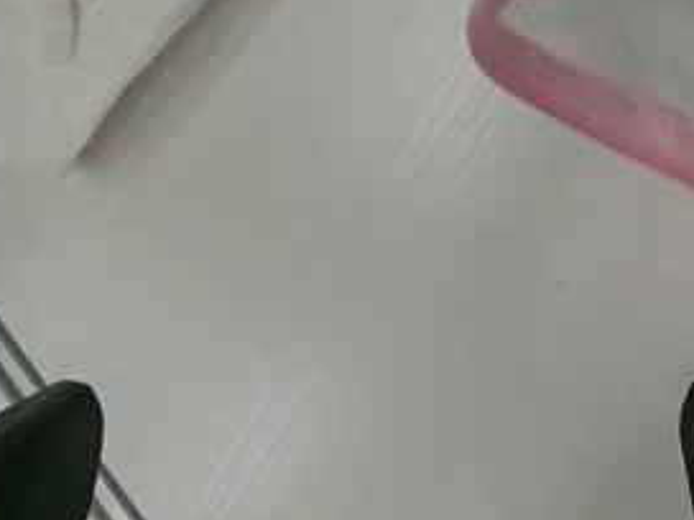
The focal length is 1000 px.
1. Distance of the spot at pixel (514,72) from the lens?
~233 millimetres
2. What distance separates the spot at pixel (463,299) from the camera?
~292 millimetres
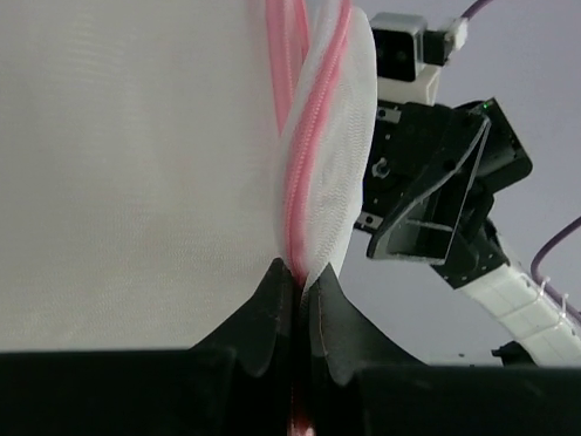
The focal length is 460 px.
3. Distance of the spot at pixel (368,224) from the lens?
~331 millimetres
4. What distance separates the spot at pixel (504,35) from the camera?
~748 millimetres
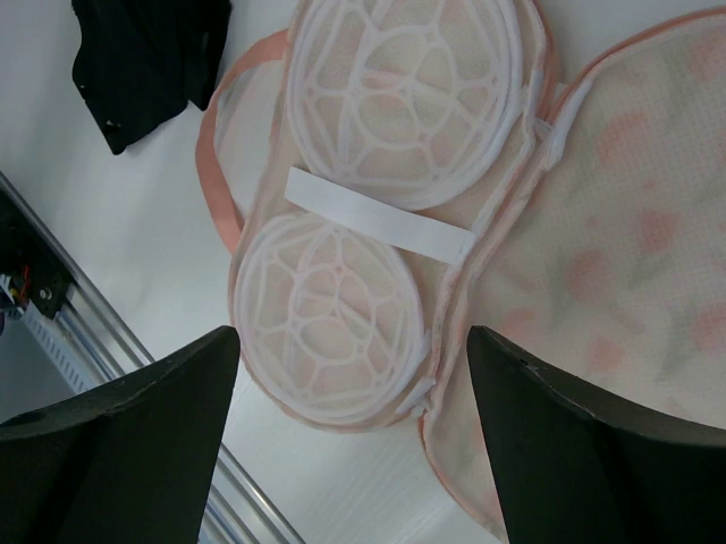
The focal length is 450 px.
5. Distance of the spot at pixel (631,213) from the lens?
~227 millimetres
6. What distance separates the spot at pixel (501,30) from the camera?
~227 millimetres
